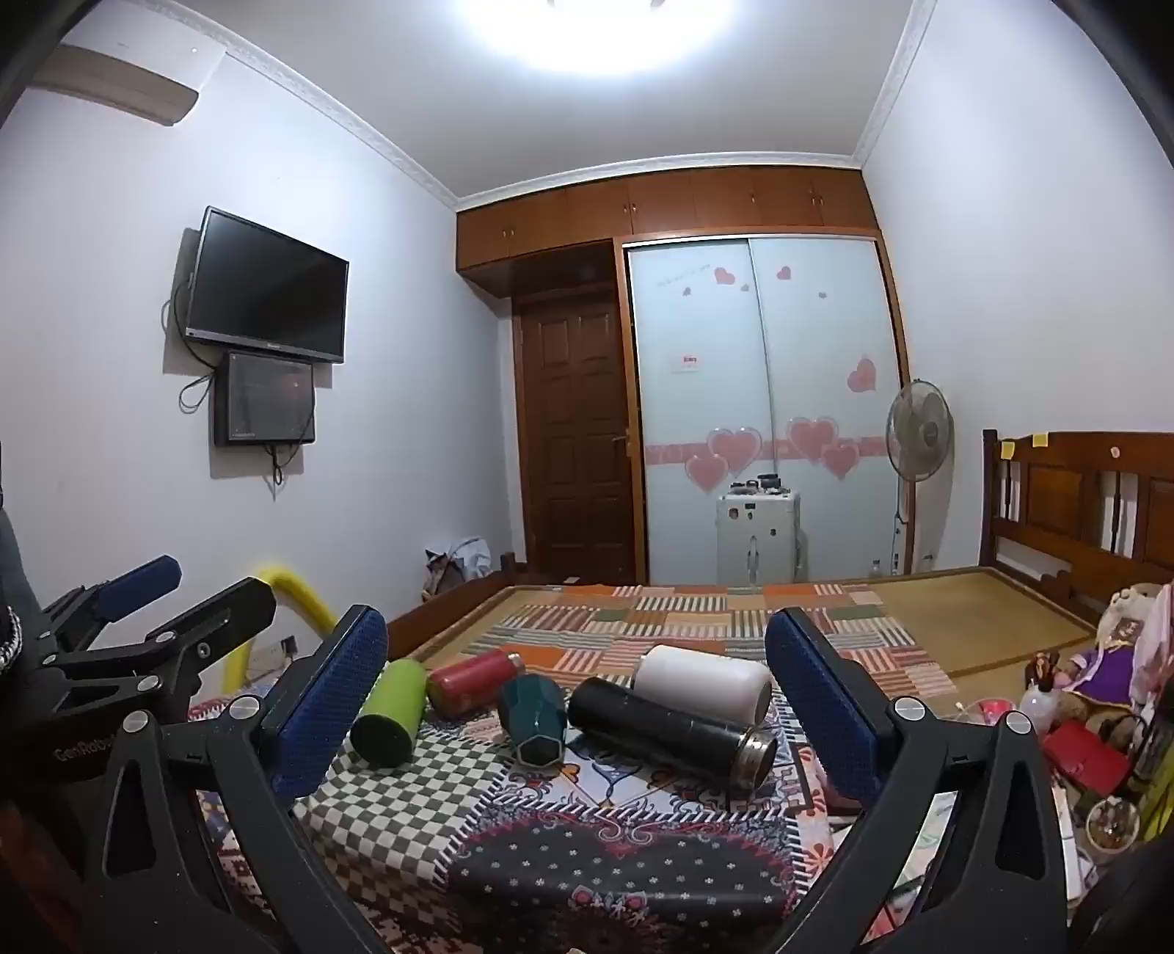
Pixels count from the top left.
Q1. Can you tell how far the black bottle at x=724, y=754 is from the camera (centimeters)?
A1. 31.1 cm

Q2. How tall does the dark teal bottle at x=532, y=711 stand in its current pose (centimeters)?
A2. 6.9 cm

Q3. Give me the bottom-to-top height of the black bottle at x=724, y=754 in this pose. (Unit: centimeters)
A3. 6.2 cm

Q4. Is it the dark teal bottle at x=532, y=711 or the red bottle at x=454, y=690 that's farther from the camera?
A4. the red bottle

